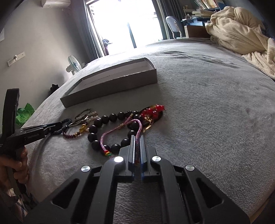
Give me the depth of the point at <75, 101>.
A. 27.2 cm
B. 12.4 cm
A
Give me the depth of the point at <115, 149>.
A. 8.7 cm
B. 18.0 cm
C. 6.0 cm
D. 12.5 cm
D
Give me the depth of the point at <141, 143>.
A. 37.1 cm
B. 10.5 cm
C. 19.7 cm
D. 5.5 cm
B
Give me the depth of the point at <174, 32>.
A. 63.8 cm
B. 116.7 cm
B
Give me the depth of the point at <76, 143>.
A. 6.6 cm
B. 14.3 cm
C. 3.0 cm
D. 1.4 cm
B
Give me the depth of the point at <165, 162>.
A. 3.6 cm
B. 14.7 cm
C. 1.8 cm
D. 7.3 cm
D
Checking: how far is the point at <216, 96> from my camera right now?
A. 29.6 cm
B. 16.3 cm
B
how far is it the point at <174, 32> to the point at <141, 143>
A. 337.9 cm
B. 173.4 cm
B
